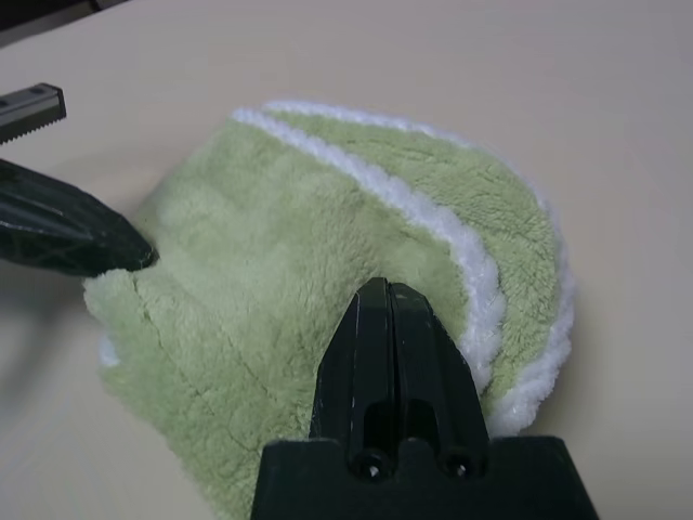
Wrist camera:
| viewer distance to the spot at pixel (140, 160) | 10 in |
| the spot at pixel (130, 298) depth from viewpoint | 5 in |
| the spot at pixel (125, 427) depth | 6 in |
